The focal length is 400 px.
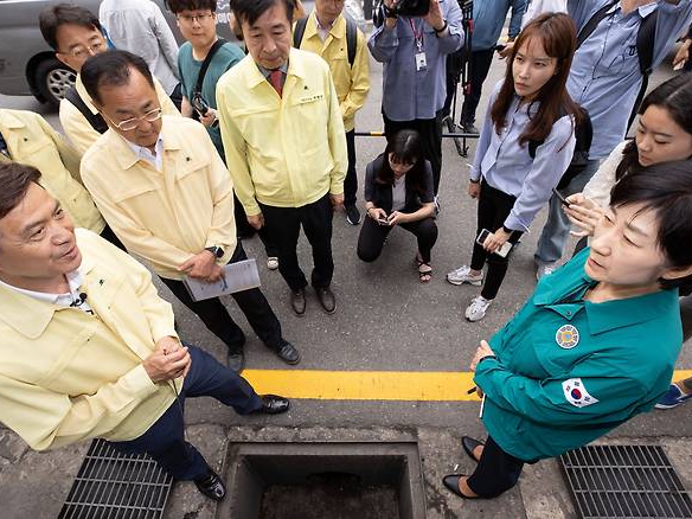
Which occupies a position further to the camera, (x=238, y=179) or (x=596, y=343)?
(x=238, y=179)

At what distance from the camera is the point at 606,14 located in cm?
248

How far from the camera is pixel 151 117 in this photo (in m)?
1.60

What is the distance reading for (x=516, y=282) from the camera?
119 inches

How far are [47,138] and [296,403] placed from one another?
6.59ft

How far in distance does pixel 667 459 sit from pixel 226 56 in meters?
3.35

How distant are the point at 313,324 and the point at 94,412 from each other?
161cm

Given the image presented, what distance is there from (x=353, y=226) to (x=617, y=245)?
8.63 ft

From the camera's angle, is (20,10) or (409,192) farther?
(20,10)

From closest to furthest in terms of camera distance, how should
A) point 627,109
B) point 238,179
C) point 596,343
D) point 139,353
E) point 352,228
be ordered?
point 596,343 → point 139,353 → point 238,179 → point 627,109 → point 352,228

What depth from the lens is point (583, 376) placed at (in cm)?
113

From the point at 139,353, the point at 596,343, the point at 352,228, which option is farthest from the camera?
the point at 352,228

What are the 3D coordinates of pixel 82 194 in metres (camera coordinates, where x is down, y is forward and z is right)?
(-0.36, 2.18, -1.47)

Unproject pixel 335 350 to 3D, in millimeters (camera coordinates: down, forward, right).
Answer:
(599, 2638, -70)

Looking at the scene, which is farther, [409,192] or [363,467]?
[409,192]

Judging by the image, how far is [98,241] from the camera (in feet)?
5.01

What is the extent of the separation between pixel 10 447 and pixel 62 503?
51 centimetres

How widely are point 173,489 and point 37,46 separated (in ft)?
18.1

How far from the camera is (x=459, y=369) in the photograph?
249cm

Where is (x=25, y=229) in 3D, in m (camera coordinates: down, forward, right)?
(-0.09, 1.12, -0.92)

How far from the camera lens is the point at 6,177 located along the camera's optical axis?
1.12 meters

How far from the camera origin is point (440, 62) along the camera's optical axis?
9.80ft

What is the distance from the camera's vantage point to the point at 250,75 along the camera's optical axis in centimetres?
194
